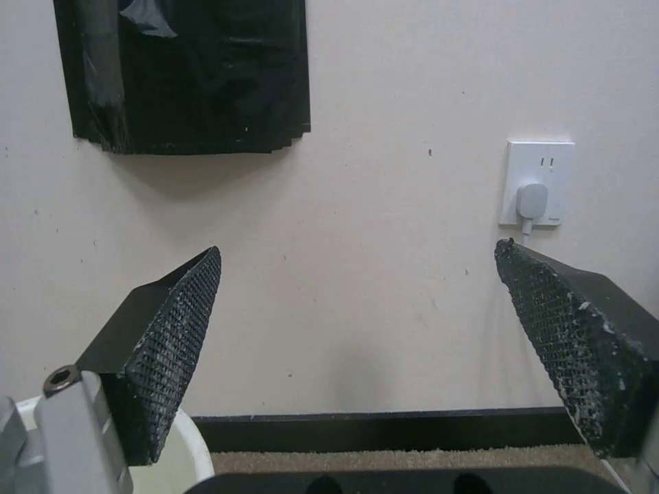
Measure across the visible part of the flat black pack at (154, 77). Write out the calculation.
Real size: about 31.9 cm
Endpoints: (64, 77), (308, 77)
Size in pixels = 308 - 64 = 244 px
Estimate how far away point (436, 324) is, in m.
0.53
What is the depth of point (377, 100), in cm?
44.3
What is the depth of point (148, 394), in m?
0.08
